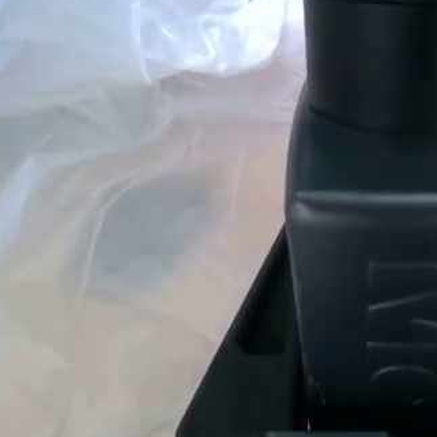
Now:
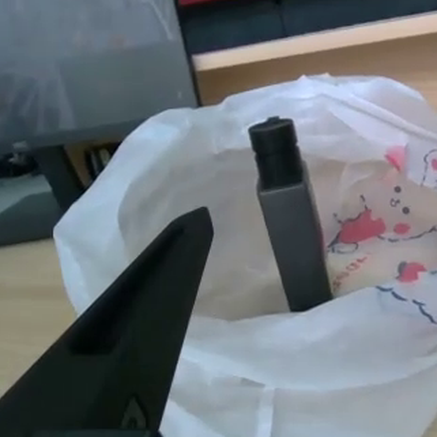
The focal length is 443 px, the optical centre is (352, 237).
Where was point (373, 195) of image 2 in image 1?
out of view
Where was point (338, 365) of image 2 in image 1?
out of view
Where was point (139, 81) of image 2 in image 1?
out of view
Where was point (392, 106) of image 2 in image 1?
out of view
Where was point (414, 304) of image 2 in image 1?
out of view
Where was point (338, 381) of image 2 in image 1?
out of view
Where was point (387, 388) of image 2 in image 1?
out of view
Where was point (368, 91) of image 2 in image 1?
out of view
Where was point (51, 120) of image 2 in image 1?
out of view
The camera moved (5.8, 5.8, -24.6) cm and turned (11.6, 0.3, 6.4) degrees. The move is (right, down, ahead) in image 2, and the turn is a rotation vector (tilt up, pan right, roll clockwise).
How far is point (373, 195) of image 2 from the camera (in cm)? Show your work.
In image 1: out of view, so can't triangulate
Depth ≈ 44.1 cm
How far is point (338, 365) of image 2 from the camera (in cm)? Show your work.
In image 1: out of view, so can't triangulate
Depth ≈ 24.8 cm
